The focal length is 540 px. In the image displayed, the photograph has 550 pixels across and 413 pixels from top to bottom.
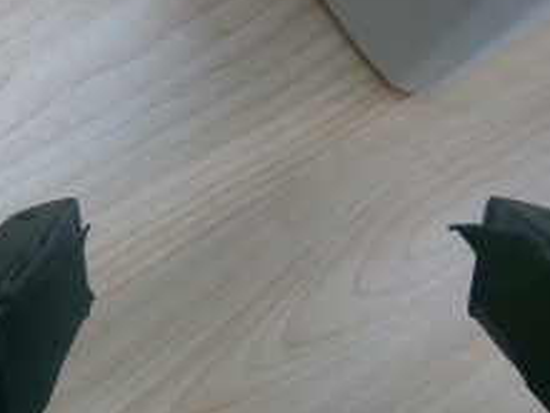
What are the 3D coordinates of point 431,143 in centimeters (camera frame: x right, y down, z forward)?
(5.7, -2.3, 20.4)

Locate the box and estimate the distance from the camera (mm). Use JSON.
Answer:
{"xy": [448, 3], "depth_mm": 146}

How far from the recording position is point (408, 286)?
19.6 cm

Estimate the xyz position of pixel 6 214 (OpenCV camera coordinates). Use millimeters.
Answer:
(-93, 3, 182)

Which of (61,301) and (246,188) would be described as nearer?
(61,301)

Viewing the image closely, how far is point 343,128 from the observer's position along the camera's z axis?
200 mm

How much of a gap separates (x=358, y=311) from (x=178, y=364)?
0.215 feet

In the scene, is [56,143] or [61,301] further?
[56,143]

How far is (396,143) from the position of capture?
0.202 m

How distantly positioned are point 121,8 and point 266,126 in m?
0.067

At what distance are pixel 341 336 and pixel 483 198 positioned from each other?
0.239ft

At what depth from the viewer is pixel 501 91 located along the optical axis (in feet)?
0.688

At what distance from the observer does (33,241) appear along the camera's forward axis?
8.6 centimetres

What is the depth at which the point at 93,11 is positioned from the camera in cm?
19.5

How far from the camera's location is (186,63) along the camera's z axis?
7.74 inches

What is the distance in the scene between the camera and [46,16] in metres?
0.193

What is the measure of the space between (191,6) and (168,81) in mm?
29

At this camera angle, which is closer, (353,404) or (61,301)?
(61,301)
